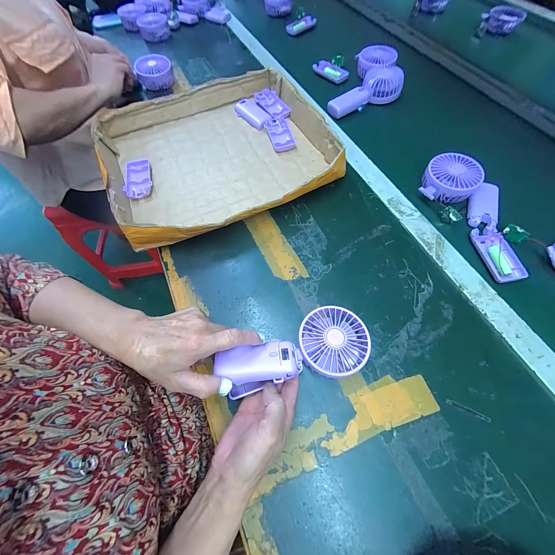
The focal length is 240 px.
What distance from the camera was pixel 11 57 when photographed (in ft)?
1.539

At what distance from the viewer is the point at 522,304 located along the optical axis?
0.363 metres

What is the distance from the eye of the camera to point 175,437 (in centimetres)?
30.1

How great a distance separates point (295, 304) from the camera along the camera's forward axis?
0.369 meters

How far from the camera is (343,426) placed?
0.298 m

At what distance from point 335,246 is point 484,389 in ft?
0.901

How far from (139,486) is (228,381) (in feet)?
0.360

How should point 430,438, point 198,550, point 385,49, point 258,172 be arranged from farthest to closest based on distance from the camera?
point 385,49
point 258,172
point 430,438
point 198,550

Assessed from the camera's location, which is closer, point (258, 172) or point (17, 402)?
point (17, 402)

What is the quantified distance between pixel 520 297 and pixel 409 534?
1.138ft

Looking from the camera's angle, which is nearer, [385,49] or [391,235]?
[391,235]

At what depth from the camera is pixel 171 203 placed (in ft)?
1.515

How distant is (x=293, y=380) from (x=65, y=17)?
97.9cm

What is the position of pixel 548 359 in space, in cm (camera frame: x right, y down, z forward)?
(35.2, 10.6, 31.7)

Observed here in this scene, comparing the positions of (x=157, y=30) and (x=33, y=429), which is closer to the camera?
(x=33, y=429)

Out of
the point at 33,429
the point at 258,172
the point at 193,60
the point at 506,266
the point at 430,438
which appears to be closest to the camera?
the point at 33,429

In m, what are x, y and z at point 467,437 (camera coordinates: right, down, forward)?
(0.226, 0.190, 0.291)

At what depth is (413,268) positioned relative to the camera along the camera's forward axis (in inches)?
15.24

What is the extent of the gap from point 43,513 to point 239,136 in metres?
0.622

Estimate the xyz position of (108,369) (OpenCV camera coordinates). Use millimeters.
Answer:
(-167, 91, 242)

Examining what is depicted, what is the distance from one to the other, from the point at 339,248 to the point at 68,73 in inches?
27.93

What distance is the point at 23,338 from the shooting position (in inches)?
7.83

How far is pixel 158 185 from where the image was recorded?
484 mm
